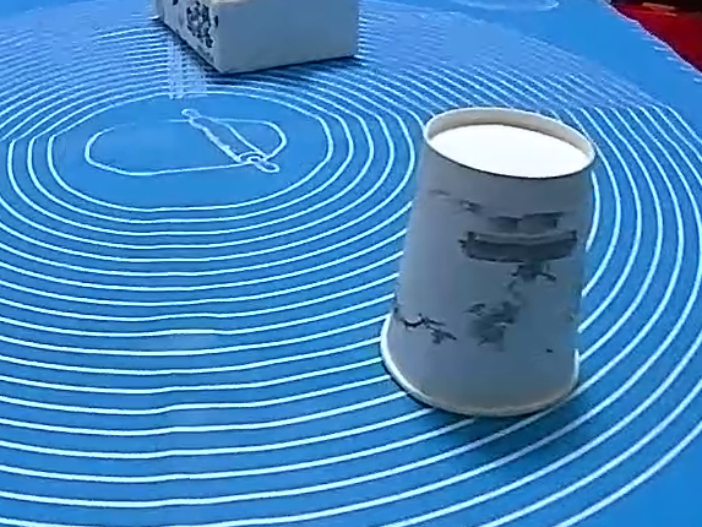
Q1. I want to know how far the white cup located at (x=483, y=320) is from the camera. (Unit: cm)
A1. 27.0 cm

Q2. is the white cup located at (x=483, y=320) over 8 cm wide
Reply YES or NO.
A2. NO

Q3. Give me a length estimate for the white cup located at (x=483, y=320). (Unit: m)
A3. 0.098 m

